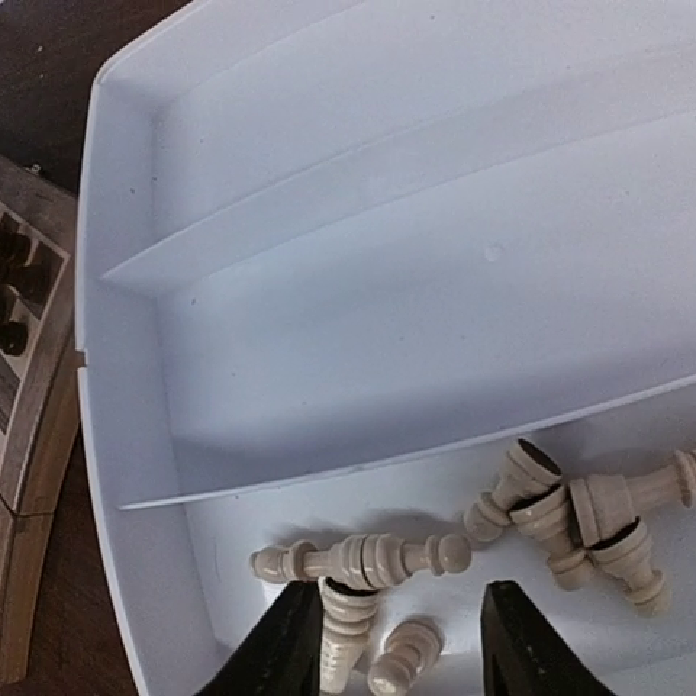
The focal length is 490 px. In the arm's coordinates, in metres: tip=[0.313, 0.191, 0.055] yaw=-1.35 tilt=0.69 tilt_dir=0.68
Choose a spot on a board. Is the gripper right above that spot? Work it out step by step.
Board: at (0, 412)
Going straight down, the gripper lands at: (439, 572)
Error right in the picture ≈ -0.207 m
Error up in the picture ≈ 0.041 m
Picture right, in the arm's axes = (cos(yaw), sin(yaw)) = (cos(-1.35), sin(-1.35)) = (0.219, -0.976)
Picture up, in the arm's axes = (-sin(yaw), cos(yaw)) = (0.976, 0.219)
Move = error right × picture right + error up × picture up = -0.207 × (0.219, -0.976) + 0.041 × (0.976, 0.219) = (-0.005, 0.211) m
Target = tip + move = (0.313, 0.191) + (-0.005, 0.211) = (0.308, 0.402) m
Length of the move = √((-0.005)² + 0.211²) = 0.211 m
Lined up (within 0.02 m)? 0.211 ≥ 0.02, so no
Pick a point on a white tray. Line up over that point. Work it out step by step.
White tray: at (393, 238)
Going straight down, the gripper lands at: (439, 572)
Error right in the picture ≈ -0.014 m
Error up in the picture ≈ 0.096 m
Picture right, in the arm's axes = (cos(yaw), sin(yaw)) = (cos(-1.35), sin(-1.35)) = (0.219, -0.976)
Picture up, in the arm's axes = (-sin(yaw), cos(yaw)) = (0.976, 0.219)
Move = error right × picture right + error up × picture up = -0.014 × (0.219, -0.976) + 0.096 × (0.976, 0.219) = (0.091, 0.035) m
Target = tip + move = (0.313, 0.191) + (0.091, 0.035) = (0.404, 0.226) m
Length of the move = √(0.091² + 0.035²) = 0.097 m
Already lined up (within 0.02 m)? 0.097 ≥ 0.02, so no
